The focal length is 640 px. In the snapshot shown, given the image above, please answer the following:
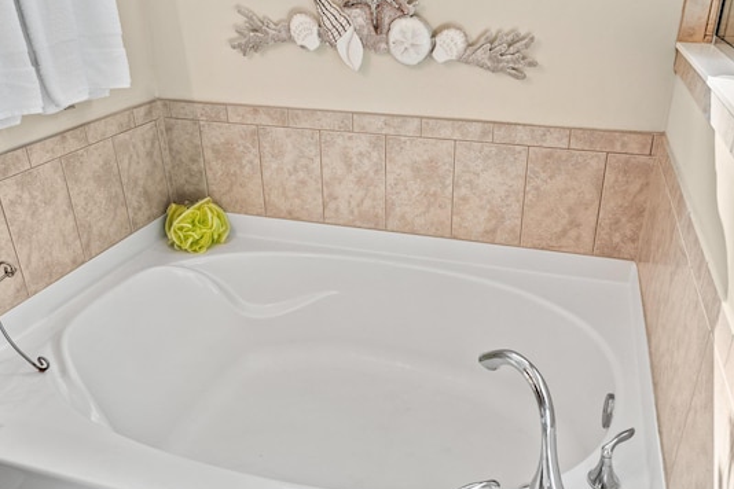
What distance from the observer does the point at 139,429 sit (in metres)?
1.83

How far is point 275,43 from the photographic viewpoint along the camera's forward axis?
2009 mm

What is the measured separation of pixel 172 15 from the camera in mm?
2102

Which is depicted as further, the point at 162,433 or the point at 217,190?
the point at 217,190

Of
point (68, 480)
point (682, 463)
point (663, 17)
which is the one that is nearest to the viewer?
point (682, 463)

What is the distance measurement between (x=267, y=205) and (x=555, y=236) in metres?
1.00

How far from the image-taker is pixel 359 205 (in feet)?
7.03

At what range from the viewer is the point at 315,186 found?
217 cm

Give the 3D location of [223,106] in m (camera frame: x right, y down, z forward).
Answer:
(-0.48, -0.46, 2.16)

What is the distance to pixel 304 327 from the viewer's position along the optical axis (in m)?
2.27

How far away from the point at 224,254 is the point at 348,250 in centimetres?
43

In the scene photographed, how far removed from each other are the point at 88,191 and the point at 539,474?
1.53 m

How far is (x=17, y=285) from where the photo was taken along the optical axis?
177cm

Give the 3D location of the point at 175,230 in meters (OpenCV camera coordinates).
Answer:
(-0.66, -0.05, 2.21)

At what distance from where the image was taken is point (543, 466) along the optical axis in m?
1.16

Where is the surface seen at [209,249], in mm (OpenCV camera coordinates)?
(-550, 17, 2254)

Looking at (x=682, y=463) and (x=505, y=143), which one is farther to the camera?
(x=505, y=143)

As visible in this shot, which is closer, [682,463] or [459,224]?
[682,463]

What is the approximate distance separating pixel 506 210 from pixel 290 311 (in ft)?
2.73

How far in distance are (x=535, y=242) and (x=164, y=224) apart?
1307 millimetres

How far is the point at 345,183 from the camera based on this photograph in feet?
6.98

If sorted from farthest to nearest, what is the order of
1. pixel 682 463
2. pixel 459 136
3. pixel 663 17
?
pixel 459 136
pixel 663 17
pixel 682 463

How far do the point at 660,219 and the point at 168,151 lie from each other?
1.64 meters
